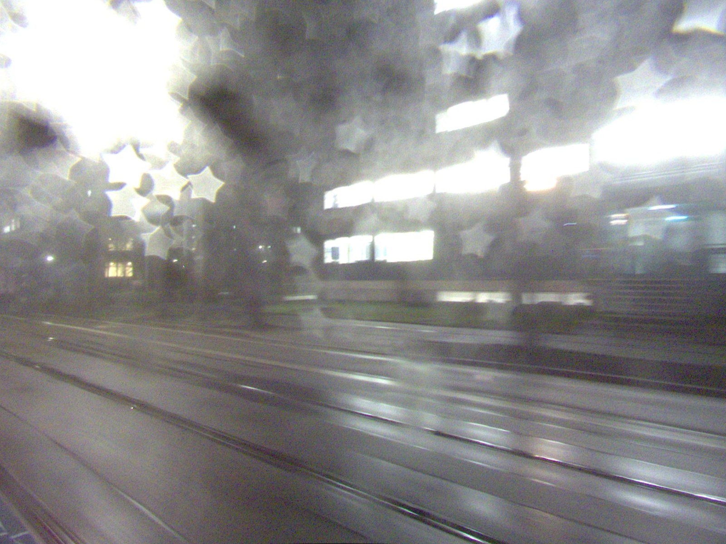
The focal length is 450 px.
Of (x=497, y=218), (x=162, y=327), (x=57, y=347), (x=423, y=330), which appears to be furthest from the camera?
(x=497, y=218)

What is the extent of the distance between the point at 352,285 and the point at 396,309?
936 centimetres

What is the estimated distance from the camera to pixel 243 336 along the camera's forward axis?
12057 millimetres

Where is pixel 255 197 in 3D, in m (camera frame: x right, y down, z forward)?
(-3.36, -2.25, 13.94)

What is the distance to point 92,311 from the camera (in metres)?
20.6

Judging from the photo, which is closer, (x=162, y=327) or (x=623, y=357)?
(x=623, y=357)

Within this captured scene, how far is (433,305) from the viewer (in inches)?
764

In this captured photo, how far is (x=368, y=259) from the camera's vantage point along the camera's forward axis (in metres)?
26.7

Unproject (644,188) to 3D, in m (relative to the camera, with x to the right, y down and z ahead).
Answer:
(9.95, -2.87, 16.55)

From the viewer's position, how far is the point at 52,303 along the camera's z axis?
23.9 m

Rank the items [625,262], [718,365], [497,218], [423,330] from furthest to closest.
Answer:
[497,218], [625,262], [423,330], [718,365]

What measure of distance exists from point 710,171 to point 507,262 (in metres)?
8.18

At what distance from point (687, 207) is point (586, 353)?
11.2m

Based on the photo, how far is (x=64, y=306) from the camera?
880 inches

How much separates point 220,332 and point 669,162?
15891mm

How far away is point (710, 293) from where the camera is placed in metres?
15.5

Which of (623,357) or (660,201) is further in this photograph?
(660,201)

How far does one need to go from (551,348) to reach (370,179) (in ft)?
64.0

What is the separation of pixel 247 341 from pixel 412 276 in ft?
48.6

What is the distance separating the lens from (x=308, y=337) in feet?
38.4

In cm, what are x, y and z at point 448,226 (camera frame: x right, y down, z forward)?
(435, -226, 2344)

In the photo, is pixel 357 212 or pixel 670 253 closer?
pixel 670 253

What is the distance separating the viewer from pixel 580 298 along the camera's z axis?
3554cm
